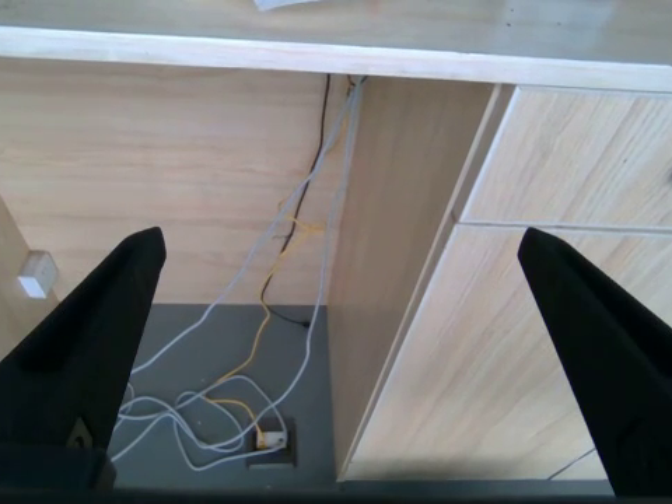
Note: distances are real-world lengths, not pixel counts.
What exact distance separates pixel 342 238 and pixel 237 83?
0.400 metres

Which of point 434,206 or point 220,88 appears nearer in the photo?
point 434,206

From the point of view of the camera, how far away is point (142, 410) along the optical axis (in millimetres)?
1153

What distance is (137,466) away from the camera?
42.31 inches

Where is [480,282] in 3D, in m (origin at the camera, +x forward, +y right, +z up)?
(0.473, 0.143, -0.030)

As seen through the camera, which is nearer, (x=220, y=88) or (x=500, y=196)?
(x=500, y=196)

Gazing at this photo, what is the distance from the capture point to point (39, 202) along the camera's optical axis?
105.5 centimetres

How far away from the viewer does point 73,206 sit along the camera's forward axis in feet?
3.519

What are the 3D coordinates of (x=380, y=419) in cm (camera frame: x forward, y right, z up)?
(73.5, 6.9, -26.1)

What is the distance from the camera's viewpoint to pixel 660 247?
1.458 feet

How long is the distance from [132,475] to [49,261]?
0.574m

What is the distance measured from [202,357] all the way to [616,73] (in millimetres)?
1157

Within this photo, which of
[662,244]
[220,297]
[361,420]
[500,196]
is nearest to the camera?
[500,196]

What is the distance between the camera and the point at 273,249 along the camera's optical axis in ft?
3.943

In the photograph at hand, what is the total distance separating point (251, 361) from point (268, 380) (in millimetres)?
70

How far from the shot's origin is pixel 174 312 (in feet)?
4.392

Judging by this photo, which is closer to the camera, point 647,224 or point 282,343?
point 647,224

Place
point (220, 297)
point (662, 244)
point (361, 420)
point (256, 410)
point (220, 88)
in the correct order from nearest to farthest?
point (662, 244) < point (361, 420) < point (220, 88) < point (256, 410) < point (220, 297)

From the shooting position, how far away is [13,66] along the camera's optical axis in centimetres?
83.1

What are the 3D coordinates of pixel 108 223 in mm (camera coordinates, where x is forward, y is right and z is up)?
(1116, -549, 68)

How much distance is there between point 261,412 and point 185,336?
30.8 centimetres

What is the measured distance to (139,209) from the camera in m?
1.091

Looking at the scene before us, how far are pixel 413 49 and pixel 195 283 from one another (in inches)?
43.78
